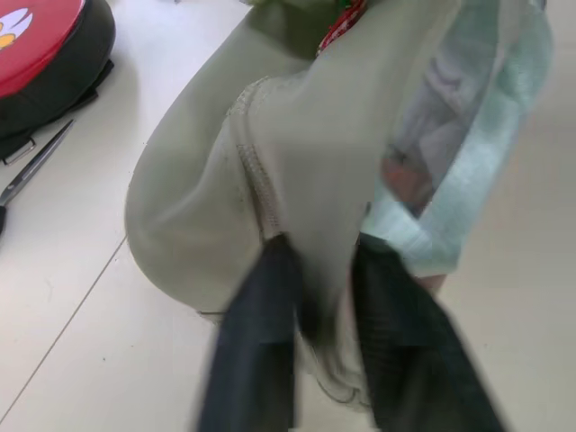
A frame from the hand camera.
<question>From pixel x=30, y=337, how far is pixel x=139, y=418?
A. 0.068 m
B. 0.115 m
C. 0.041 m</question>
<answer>B.</answer>
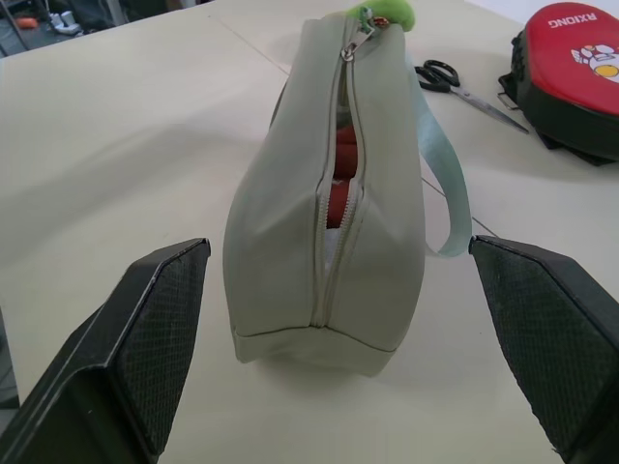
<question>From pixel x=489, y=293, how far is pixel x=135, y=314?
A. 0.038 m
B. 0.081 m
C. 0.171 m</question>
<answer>B.</answer>
